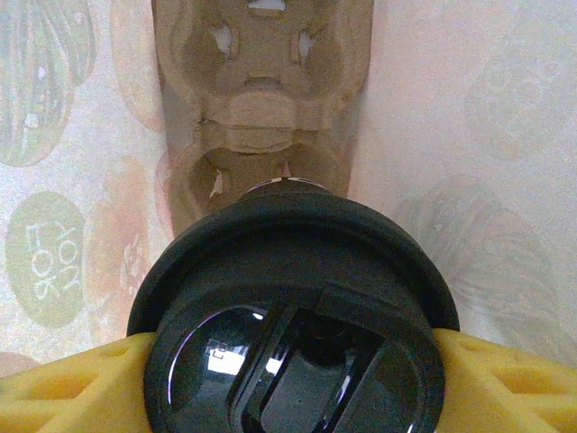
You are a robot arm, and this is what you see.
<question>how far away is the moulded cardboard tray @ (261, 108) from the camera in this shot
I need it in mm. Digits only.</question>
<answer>179</answer>
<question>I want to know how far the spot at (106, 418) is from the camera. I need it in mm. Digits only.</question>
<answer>65</answer>
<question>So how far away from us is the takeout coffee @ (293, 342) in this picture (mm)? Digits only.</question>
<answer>74</answer>
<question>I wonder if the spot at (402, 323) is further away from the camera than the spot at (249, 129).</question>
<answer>no</answer>
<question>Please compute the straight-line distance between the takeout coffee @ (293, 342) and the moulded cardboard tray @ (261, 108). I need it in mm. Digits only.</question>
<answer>134</answer>
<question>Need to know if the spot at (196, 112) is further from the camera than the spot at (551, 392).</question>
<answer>yes</answer>
